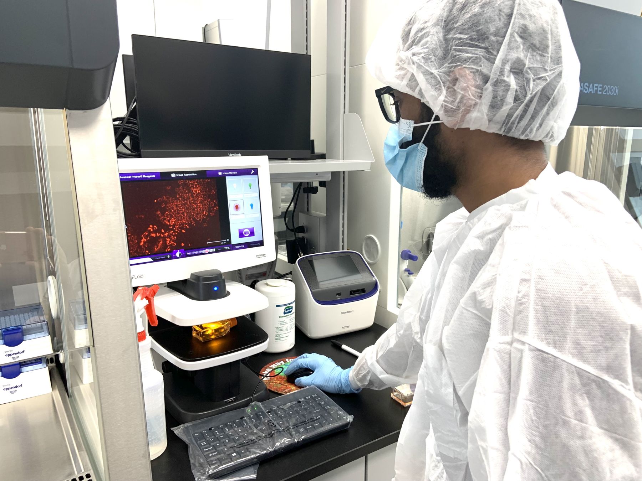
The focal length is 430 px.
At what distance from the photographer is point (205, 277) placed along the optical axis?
101 centimetres

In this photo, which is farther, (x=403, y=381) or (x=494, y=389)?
(x=403, y=381)

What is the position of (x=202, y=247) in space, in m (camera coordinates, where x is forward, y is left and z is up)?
(1.15, 0.32, -0.02)

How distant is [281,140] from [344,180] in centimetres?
30

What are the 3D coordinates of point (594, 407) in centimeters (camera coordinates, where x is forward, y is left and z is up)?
(58, -37, -22)

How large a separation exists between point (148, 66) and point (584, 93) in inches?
44.2

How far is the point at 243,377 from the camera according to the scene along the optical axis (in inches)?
44.9

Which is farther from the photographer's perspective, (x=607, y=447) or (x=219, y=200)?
(x=219, y=200)

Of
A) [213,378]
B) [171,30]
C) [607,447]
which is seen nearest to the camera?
[607,447]

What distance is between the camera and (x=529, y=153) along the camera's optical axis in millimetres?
829

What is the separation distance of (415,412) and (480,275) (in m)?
0.34

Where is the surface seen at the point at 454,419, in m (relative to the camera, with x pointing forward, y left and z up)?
(0.76, -0.23, -0.31)

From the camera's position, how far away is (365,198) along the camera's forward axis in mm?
1658

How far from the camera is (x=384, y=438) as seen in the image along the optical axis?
37.7 inches

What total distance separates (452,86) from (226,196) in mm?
651

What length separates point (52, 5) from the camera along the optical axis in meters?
0.33

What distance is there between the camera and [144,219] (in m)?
1.07

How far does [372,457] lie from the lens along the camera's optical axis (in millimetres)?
988

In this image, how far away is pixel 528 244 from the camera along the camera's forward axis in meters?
0.66

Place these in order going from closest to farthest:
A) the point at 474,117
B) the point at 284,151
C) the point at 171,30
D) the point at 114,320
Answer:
1. the point at 114,320
2. the point at 474,117
3. the point at 284,151
4. the point at 171,30

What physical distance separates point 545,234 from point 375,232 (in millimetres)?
981

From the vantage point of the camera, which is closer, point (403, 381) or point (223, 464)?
point (223, 464)

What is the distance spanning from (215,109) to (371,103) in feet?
1.85
